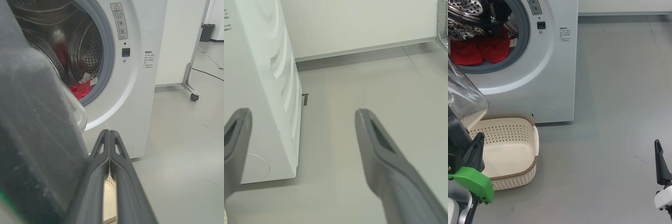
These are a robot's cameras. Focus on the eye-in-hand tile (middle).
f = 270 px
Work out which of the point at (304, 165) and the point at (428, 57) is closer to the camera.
Depth-wise, of the point at (304, 165) and the point at (428, 57), the nearer is the point at (304, 165).
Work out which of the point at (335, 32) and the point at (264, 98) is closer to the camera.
Depth-wise, of the point at (335, 32) and the point at (264, 98), the nearer is the point at (264, 98).
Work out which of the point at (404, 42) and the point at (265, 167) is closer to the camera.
Depth-wise, of the point at (404, 42) and the point at (265, 167), the nearer is the point at (265, 167).
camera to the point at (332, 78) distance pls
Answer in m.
The point at (332, 78) is at a depth of 1.033 meters.
